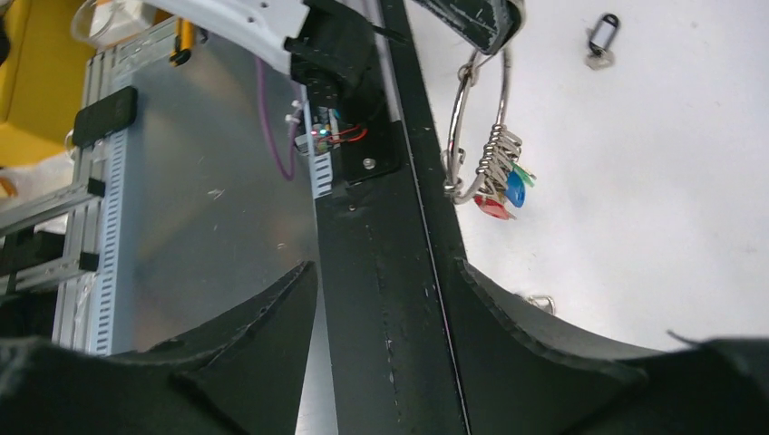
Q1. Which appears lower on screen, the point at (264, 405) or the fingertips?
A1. the point at (264, 405)

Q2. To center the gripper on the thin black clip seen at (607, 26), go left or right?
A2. right

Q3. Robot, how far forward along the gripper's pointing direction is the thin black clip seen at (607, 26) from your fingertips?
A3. around 33.5 cm

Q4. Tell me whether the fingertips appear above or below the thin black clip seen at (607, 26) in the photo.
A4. below

